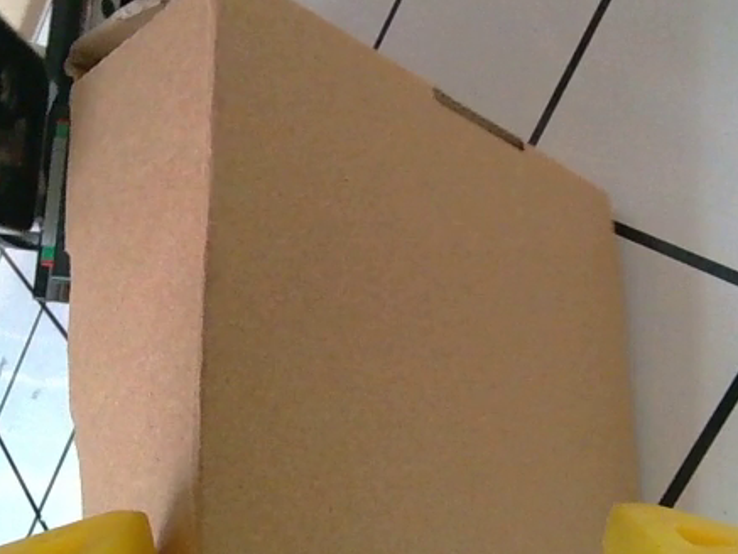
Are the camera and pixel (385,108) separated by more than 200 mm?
No

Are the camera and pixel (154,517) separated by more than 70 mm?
Yes

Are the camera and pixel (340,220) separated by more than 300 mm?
No

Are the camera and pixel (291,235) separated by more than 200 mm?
No

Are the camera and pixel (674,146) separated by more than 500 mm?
No

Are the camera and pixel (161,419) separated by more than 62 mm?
Yes

